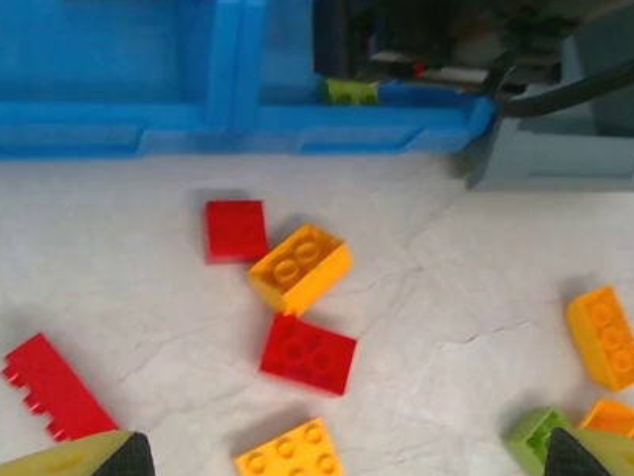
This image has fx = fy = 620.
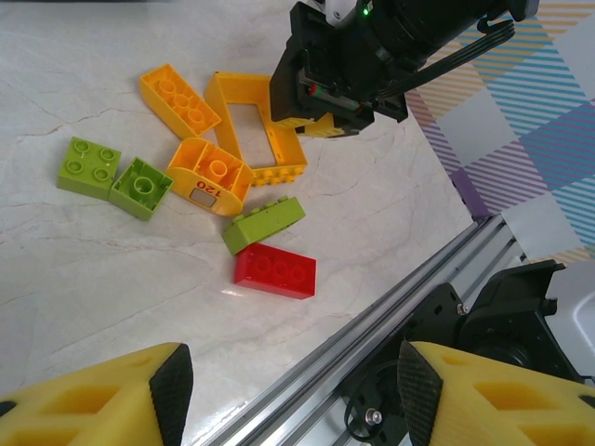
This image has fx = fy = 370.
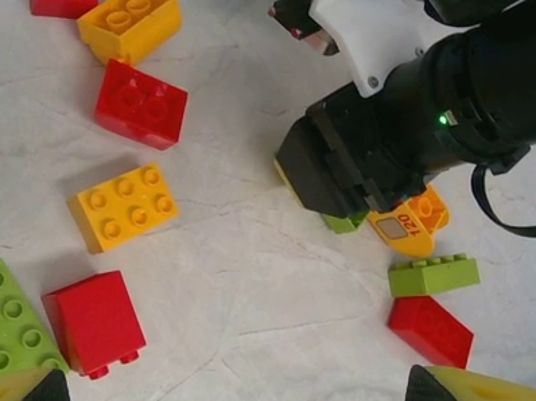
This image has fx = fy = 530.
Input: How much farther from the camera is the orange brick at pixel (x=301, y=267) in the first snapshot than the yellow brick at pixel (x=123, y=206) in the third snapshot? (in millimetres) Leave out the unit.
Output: 68
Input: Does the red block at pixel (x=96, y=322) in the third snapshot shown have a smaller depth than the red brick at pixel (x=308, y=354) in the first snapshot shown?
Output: yes
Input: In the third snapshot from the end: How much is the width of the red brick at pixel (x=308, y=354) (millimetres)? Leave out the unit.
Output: 31
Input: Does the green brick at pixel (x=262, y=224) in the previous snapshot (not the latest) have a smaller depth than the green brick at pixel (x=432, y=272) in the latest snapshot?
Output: yes
